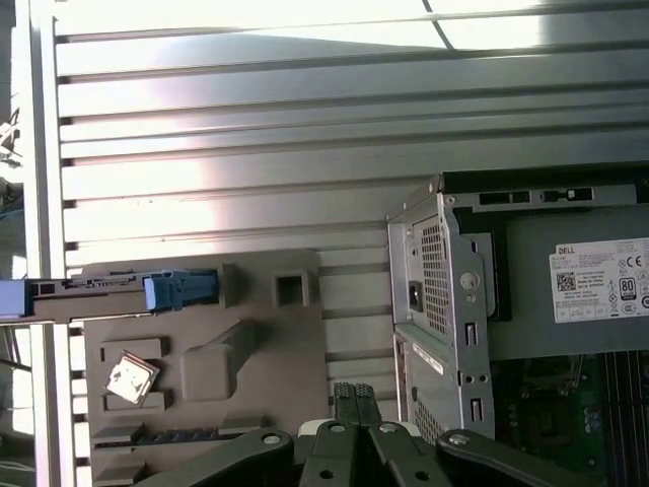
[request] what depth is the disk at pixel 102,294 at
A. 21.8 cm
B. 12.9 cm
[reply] A
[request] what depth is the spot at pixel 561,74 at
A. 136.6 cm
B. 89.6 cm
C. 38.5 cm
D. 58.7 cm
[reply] C
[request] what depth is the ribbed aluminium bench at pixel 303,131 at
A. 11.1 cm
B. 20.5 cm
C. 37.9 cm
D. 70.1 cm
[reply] C
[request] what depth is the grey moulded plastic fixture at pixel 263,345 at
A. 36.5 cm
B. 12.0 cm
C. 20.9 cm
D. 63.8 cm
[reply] A
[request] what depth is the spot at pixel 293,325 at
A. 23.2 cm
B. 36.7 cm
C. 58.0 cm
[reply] B
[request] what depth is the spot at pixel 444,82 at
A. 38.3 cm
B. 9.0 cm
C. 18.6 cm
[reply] A
